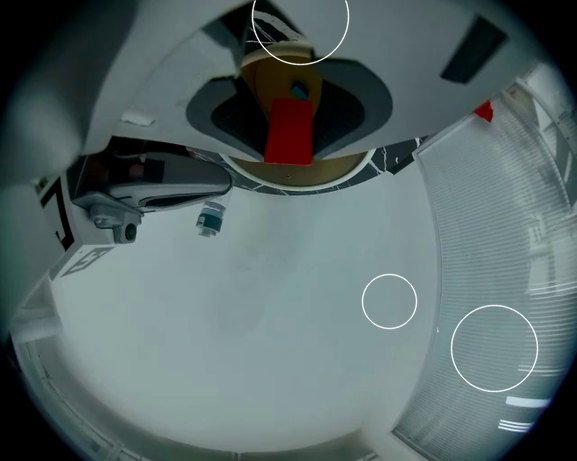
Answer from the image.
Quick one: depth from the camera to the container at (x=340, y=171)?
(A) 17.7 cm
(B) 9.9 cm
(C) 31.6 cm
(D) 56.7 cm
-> A
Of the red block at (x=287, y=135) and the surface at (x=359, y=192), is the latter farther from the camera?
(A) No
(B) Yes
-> B
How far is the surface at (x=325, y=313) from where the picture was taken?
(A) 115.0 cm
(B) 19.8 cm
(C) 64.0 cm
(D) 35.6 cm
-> C
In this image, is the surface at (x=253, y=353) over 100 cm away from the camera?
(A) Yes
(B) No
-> B
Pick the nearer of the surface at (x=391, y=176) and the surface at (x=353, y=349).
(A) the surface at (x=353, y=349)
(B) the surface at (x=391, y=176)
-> A
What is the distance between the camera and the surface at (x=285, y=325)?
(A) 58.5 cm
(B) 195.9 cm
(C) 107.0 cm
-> A
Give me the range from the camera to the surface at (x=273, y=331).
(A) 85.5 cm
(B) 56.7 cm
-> B
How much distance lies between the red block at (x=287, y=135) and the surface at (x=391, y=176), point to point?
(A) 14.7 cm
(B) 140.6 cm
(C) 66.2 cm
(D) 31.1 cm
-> B
